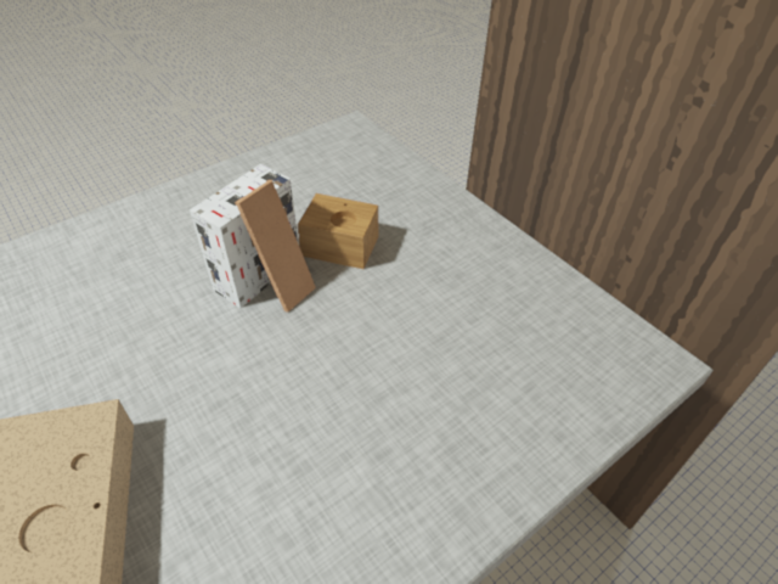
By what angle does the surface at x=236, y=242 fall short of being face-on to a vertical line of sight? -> 90°
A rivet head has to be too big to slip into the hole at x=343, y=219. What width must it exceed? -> 0.032 m
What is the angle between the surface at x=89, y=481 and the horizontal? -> 0°
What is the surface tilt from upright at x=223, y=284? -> 0°
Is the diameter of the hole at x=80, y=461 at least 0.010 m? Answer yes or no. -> yes
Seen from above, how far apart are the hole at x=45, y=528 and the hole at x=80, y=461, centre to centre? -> 0.056 m
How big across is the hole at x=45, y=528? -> 0.038 m
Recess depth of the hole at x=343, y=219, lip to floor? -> 0.010 m
